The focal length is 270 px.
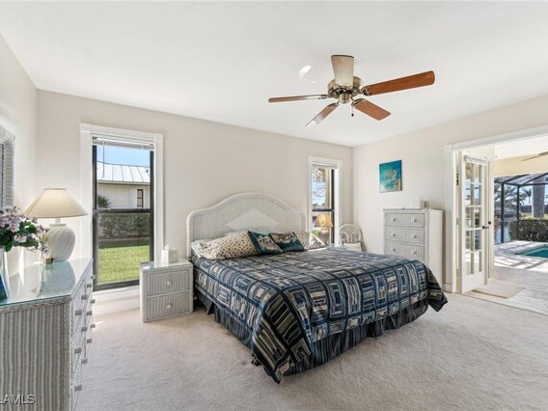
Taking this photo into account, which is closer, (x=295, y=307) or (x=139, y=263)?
(x=295, y=307)

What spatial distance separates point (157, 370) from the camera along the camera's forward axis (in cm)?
213

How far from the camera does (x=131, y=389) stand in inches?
75.6

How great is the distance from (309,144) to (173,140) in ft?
8.01

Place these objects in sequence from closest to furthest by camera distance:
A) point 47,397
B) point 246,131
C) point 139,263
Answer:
point 47,397 → point 139,263 → point 246,131

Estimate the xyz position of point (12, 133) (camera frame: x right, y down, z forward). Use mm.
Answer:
(-2086, -573, 2137)

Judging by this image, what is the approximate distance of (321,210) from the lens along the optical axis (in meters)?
5.29

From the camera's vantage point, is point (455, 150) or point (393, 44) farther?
point (455, 150)

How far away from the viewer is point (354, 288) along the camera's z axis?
2365 mm

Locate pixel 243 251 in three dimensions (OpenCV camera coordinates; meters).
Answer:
(-0.38, 0.58, 3.38)

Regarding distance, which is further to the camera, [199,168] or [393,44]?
[199,168]

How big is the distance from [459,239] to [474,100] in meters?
2.02

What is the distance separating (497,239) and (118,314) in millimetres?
10880

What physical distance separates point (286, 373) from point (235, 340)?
768 mm

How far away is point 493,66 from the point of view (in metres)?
2.44

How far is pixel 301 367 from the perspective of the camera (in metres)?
2.07

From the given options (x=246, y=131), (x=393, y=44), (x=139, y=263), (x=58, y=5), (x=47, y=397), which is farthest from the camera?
(x=246, y=131)

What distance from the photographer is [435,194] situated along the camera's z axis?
4205 mm

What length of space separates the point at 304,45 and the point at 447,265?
377cm

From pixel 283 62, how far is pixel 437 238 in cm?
338

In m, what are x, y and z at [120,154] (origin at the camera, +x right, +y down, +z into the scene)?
(-1.99, -0.65, 3.45)

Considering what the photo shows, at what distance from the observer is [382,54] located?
223 centimetres

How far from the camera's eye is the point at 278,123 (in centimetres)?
410
